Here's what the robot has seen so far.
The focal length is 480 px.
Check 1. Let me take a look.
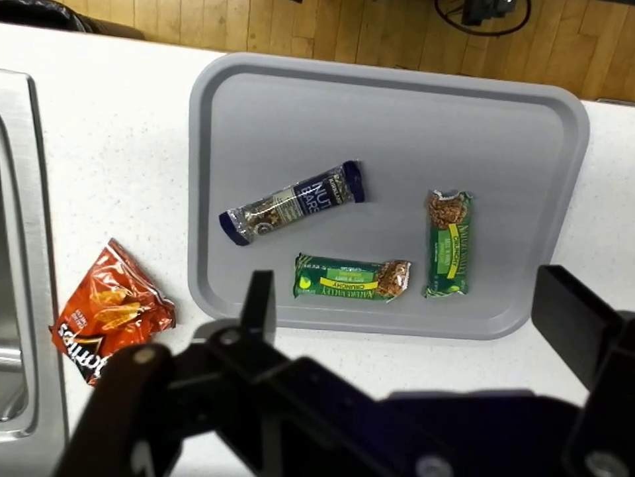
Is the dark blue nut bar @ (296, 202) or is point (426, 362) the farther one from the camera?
point (426, 362)
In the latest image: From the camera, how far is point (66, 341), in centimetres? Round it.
54 cm
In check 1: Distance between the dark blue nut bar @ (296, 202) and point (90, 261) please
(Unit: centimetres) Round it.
25 cm
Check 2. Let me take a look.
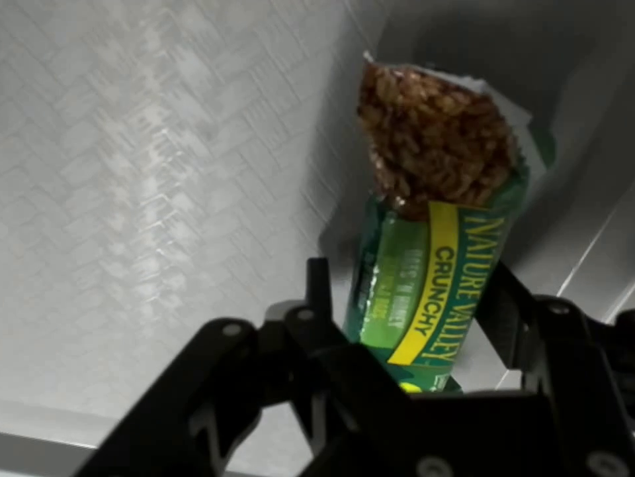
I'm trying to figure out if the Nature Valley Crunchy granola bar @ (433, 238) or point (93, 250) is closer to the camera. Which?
the Nature Valley Crunchy granola bar @ (433, 238)
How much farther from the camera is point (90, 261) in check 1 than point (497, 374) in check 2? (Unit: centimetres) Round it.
35 cm
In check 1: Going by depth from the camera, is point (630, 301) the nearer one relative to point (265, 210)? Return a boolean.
false
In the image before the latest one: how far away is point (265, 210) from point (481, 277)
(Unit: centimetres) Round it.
27 cm
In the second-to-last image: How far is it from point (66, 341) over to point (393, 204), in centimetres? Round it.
39 cm
